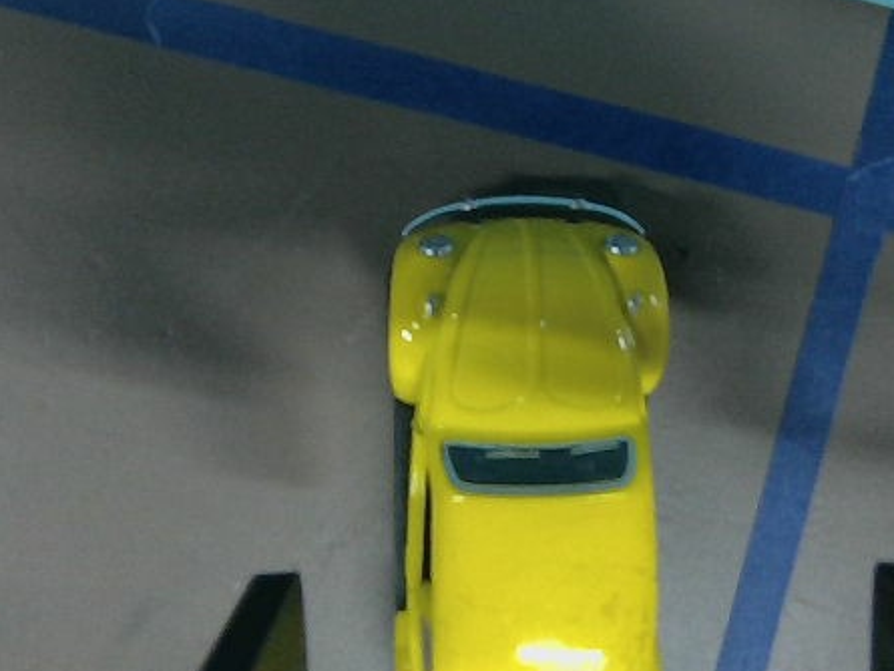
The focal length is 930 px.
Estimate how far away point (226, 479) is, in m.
0.17
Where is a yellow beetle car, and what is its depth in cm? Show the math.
Location: (529, 515)
Edges: (406, 464), (651, 464)
Size in pixels = 651 - 406 = 245 px
Actual size ~ 4.1 cm
Depth = focal length * actual size / size in pixels = 930 * 4.1 / 245 = 15.6 cm
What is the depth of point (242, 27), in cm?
16.8
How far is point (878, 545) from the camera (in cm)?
18.5
